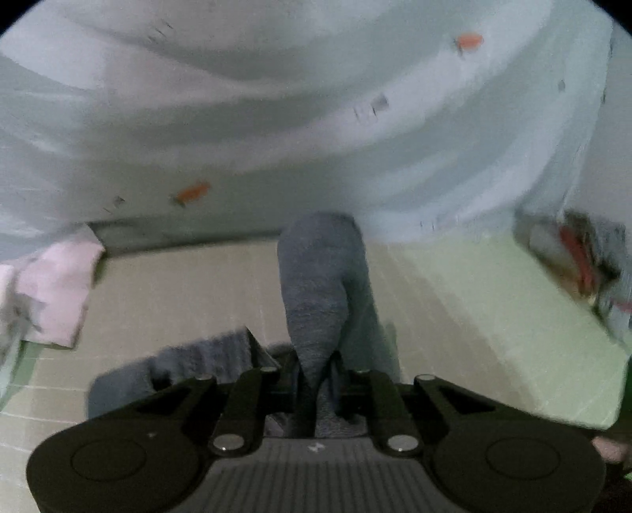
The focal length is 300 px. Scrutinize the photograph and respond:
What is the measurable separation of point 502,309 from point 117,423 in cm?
52.4

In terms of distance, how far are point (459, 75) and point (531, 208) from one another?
48.0 cm

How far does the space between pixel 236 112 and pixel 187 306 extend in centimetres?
26.5

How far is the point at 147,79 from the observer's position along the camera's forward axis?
0.839 ft

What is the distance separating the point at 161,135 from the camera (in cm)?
31.6

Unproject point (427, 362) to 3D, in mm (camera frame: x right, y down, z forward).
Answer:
(143, 97, 348)

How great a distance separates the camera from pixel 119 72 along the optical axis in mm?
235

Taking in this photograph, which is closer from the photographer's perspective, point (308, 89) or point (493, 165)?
point (308, 89)

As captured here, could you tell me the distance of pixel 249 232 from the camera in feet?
1.583

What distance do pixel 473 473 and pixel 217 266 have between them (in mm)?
439

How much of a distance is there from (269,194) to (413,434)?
41.4 cm

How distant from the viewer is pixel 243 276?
0.427 m

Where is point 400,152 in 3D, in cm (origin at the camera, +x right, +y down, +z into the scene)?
(13.3, -20.7, 41.3)

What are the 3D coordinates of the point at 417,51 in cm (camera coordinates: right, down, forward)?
(14.4, -33.0, 29.7)

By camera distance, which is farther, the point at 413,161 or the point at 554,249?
the point at 554,249

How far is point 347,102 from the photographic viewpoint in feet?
1.110

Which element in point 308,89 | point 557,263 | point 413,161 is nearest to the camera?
point 308,89

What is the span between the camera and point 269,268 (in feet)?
1.463

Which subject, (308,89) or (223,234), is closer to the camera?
(308,89)

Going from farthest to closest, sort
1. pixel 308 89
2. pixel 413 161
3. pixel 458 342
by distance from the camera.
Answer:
1. pixel 413 161
2. pixel 458 342
3. pixel 308 89

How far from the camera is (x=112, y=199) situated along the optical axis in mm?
380

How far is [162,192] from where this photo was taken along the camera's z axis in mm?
387

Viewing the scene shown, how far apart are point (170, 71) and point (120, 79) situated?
71 mm
